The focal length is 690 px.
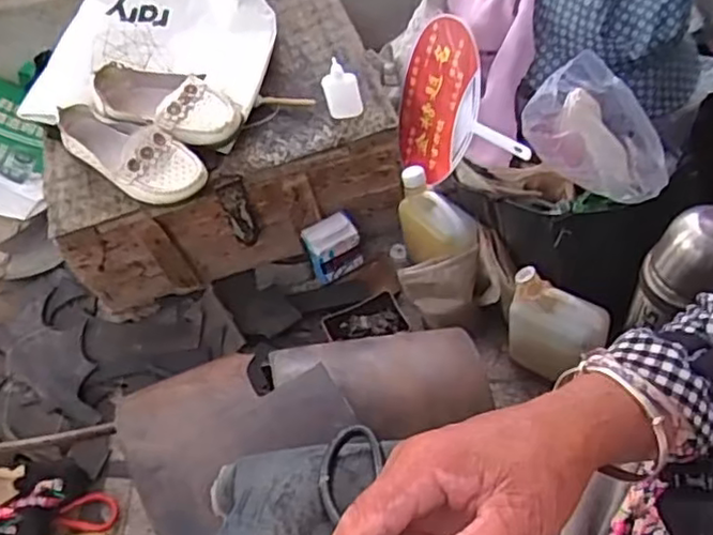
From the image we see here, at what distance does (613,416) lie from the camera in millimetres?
309

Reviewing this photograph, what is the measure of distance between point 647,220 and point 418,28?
1.212 feet

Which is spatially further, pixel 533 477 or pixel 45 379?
pixel 45 379

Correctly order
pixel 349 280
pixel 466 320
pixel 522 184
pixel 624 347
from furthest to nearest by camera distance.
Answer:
pixel 349 280
pixel 466 320
pixel 522 184
pixel 624 347

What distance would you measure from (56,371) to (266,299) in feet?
1.04

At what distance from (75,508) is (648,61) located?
35.31 inches

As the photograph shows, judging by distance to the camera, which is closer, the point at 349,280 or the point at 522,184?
the point at 522,184

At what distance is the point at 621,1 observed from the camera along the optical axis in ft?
2.48

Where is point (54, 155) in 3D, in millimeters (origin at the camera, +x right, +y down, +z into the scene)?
(-412, -152, 939)

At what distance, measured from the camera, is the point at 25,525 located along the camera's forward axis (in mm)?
875

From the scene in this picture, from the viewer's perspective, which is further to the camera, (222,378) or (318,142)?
(318,142)

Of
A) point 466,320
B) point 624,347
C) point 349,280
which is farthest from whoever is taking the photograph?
point 349,280

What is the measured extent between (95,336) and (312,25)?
55.1 cm

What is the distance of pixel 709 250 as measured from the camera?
664 millimetres

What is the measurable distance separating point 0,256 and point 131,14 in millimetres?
477

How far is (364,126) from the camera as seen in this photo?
875 mm

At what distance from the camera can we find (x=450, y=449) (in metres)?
0.28

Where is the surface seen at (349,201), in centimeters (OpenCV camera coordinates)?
(-1.0, -9.3, 97.1)

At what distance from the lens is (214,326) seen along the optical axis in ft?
3.27

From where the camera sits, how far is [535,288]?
789 mm

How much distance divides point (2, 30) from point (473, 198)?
0.88 metres

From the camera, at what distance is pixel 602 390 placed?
1.048ft

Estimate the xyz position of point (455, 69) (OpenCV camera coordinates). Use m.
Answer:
(0.118, -0.236, 0.819)
